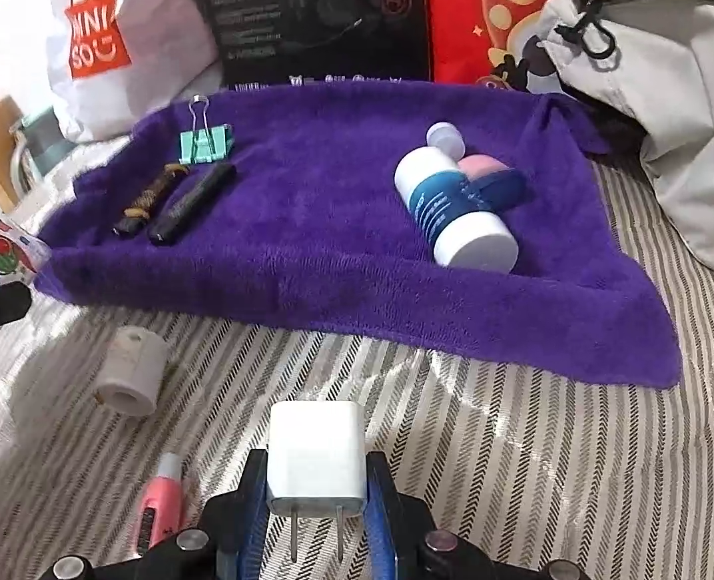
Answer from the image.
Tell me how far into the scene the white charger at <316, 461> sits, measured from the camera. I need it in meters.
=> 0.098 metres
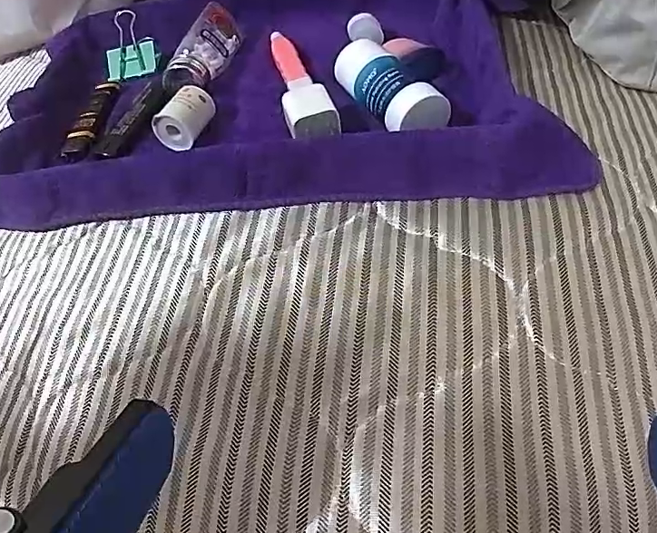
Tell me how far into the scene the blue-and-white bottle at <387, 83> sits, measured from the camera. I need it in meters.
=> 0.295 metres
